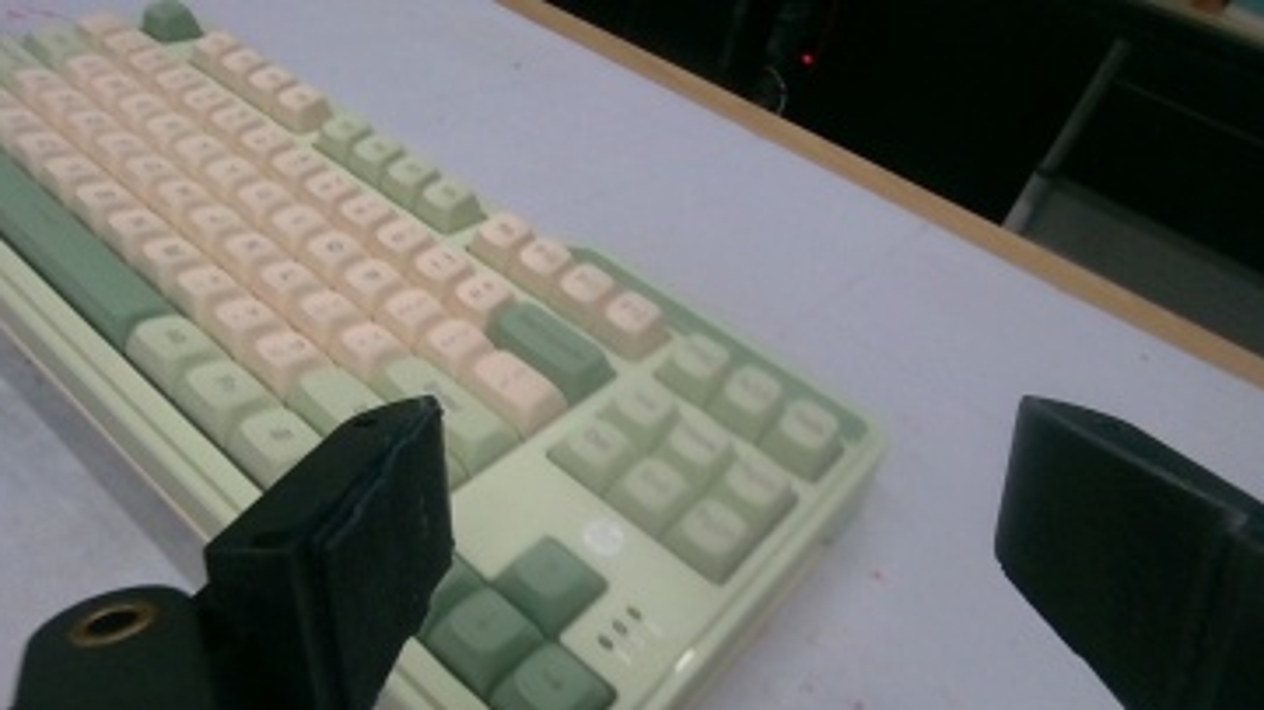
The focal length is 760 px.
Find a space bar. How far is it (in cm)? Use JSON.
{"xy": [99, 288], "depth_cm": 20.7}
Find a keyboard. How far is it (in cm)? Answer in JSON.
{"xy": [253, 278], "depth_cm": 22.6}
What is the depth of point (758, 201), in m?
0.41
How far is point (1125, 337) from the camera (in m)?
0.39
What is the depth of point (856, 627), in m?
0.22
